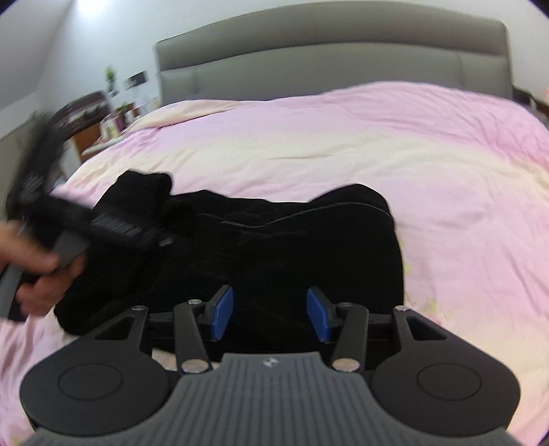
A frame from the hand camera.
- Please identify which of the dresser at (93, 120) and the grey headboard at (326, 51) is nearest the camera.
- the grey headboard
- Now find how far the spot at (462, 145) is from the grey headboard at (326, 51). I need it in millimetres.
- 720 millimetres
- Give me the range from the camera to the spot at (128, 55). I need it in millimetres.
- 1344 millimetres
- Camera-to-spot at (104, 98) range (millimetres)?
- 1596 millimetres
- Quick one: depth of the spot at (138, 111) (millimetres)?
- 1530 millimetres
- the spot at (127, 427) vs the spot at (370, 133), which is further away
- the spot at (370, 133)
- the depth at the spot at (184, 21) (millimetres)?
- 1103 millimetres
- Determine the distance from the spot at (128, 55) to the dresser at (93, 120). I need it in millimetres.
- 576 millimetres
